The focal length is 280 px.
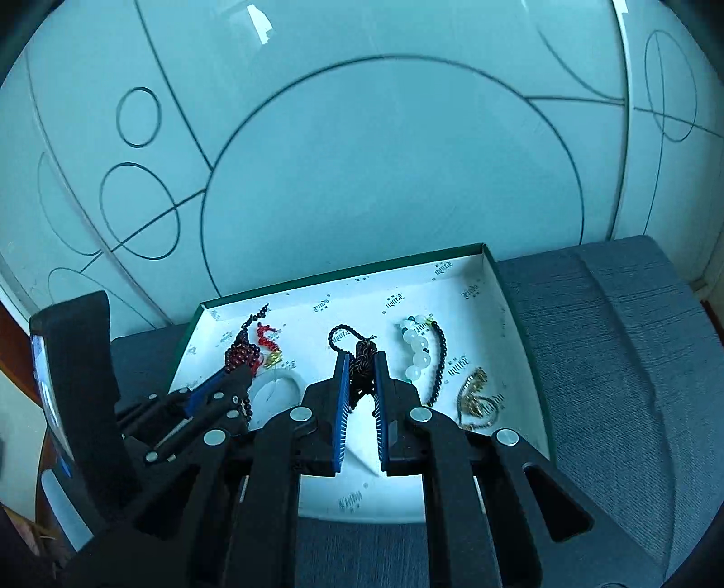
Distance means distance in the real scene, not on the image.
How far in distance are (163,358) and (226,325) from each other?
0.428ft

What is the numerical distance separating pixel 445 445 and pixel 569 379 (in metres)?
0.168

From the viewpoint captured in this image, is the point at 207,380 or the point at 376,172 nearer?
the point at 207,380

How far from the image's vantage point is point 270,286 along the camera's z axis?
289 mm

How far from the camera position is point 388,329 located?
24.4cm

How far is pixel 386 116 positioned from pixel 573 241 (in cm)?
28.1

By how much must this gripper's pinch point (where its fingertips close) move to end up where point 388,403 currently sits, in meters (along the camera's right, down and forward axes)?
(0.008, 0.000, -0.043)

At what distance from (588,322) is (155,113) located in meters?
0.455

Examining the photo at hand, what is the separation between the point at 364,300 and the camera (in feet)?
0.904

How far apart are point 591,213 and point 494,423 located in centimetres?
28.7

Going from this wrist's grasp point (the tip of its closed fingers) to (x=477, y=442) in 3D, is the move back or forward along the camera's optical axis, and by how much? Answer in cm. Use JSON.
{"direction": "back", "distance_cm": 6.1}

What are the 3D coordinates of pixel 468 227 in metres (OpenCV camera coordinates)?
(0.114, -0.070, 0.280)

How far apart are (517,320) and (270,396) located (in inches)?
8.43

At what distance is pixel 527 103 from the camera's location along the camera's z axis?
17.7 centimetres

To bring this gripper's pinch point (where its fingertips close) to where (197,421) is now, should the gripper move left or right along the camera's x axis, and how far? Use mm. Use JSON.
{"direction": "left", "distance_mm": 88}

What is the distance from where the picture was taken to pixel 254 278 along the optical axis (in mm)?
337

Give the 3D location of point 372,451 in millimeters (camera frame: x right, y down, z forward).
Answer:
(8, 113, 174)

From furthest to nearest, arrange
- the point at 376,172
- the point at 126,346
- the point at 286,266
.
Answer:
1. the point at 126,346
2. the point at 286,266
3. the point at 376,172

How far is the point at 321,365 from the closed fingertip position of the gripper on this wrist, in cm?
11.9

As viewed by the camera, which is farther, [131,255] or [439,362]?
[131,255]

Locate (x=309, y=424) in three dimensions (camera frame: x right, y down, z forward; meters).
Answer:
(-0.016, 0.039, 0.075)

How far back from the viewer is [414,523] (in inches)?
5.13

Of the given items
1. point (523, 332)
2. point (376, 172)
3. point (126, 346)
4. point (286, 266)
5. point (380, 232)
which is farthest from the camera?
point (126, 346)

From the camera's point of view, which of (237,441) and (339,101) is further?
(339,101)

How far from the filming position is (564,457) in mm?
125

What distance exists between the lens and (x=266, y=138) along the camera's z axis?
0.215 m

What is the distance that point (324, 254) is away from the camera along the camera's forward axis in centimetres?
30.9
